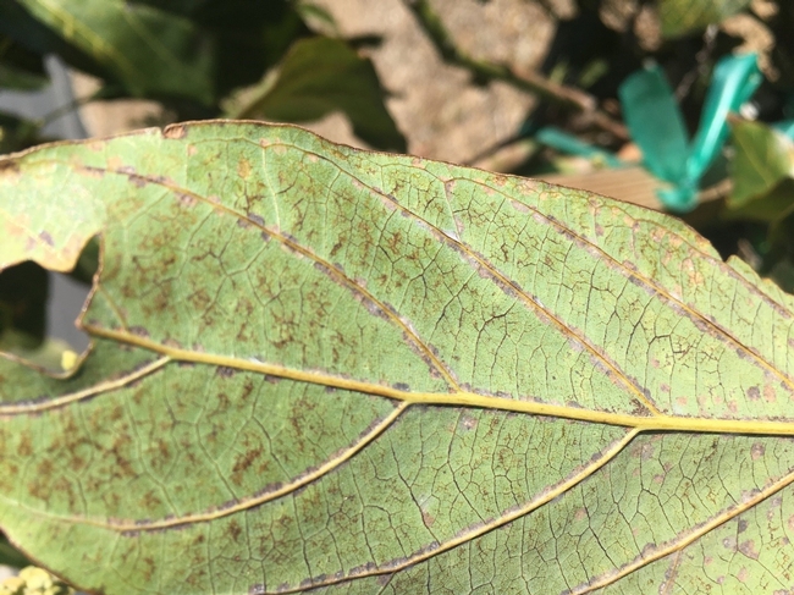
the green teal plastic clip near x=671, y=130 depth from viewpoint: 37.6 centimetres.
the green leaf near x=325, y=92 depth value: 37.2 centimetres.
